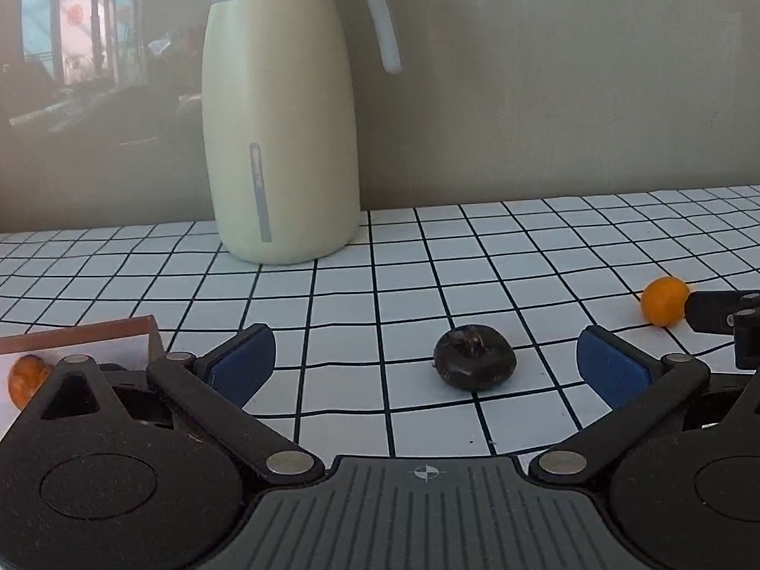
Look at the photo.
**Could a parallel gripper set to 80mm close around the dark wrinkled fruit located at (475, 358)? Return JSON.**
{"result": true}

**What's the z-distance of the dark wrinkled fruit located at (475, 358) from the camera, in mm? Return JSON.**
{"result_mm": 233}

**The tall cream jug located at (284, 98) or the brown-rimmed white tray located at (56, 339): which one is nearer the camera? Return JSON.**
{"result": "brown-rimmed white tray"}

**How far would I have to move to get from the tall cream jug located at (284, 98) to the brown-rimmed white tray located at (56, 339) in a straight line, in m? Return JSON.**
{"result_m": 0.228}

